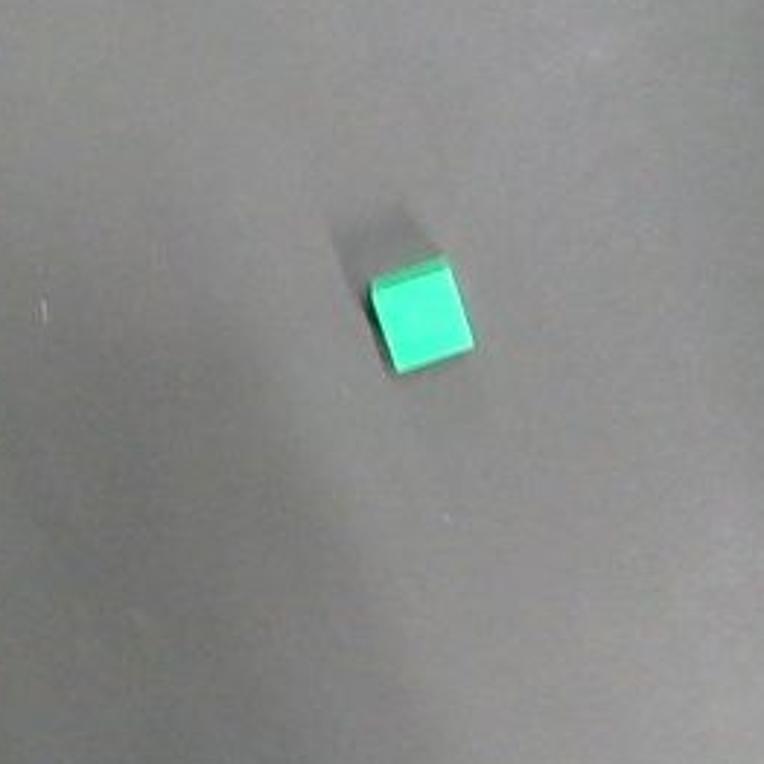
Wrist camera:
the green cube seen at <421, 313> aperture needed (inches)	1.5
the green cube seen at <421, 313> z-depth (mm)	496
